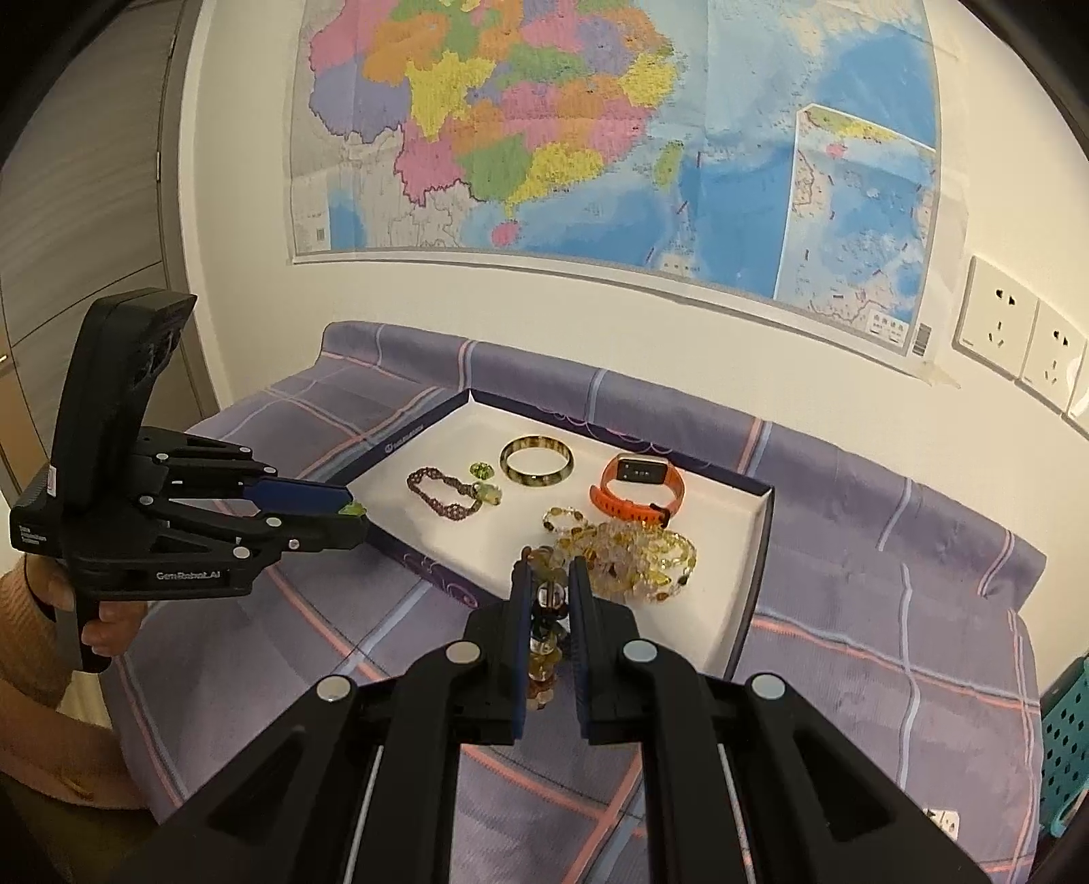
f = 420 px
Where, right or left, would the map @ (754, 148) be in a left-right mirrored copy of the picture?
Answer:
left
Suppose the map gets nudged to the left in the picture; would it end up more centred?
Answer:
yes
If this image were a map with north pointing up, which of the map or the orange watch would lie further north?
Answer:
the map
